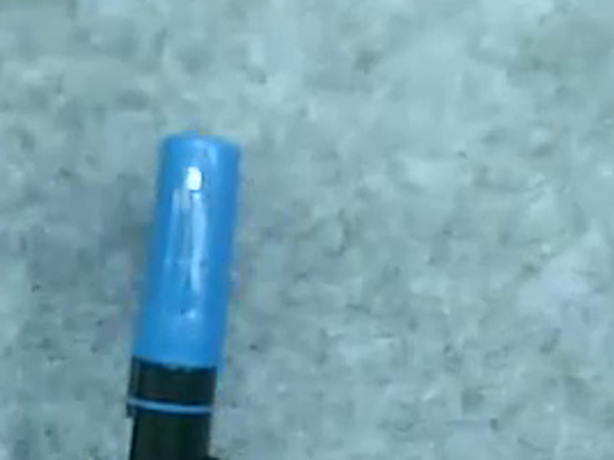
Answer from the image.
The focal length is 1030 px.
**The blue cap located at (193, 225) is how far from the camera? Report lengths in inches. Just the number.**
4.5

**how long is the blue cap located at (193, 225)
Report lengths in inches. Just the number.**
1.0

